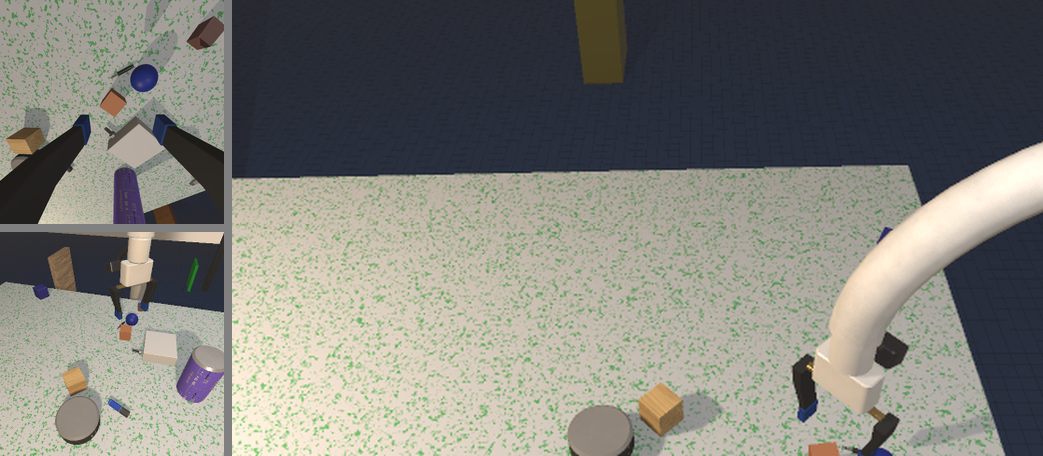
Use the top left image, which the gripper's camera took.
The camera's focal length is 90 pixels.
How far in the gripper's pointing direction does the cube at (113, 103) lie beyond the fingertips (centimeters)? I'd say 5.4 centimeters.
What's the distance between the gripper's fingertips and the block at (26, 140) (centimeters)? Something like 20.8 centimeters.
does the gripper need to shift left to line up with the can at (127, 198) No
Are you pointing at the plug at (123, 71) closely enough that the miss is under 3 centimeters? No
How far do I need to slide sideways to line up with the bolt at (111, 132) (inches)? 0.6 inches to the left, more or less.
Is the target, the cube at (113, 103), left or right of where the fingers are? Pretty sure it's left.
